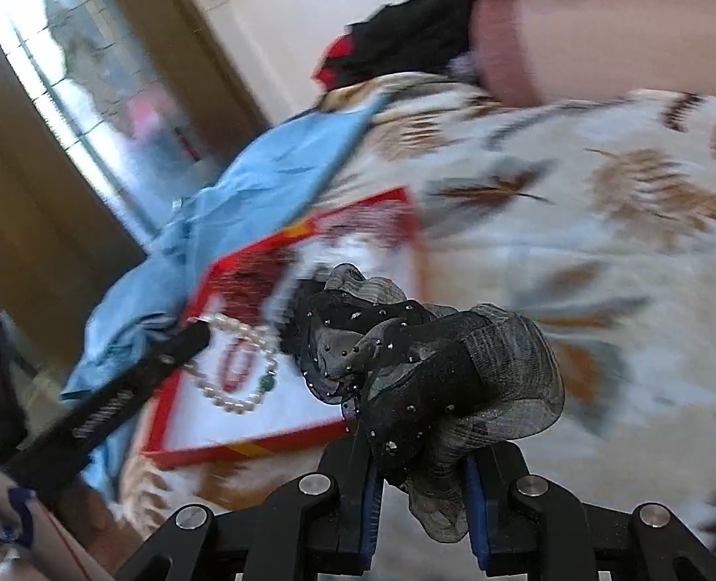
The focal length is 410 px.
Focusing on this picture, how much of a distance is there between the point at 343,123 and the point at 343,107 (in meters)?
0.127

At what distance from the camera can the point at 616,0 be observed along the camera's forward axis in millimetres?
362

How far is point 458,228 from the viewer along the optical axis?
14.52 inches

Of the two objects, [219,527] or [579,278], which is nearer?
[219,527]

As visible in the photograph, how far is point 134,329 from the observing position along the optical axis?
45.8 cm

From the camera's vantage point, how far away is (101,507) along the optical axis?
150 millimetres

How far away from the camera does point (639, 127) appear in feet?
1.145

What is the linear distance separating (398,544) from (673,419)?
16.6 centimetres

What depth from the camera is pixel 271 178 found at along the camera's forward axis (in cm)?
70.1

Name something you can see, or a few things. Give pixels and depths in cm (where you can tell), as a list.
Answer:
- black gauze hair scrunchie (424,368): 8.6 cm
- tray (265,437): 25.7 cm
- glass pane (59,63)
- bracelet (239,368)

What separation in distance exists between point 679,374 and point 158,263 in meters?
0.623

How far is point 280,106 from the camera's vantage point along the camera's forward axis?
1.311 meters

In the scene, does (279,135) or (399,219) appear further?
(279,135)

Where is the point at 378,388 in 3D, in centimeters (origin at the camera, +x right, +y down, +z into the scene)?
(0.4, 2.3, 9.3)

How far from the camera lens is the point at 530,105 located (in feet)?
1.794

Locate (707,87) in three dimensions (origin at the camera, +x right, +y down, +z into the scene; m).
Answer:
(0.451, -0.284, 0.340)

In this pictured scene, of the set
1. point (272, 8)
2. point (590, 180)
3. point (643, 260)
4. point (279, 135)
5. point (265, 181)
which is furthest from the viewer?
point (272, 8)

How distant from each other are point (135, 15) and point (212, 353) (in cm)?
116.0
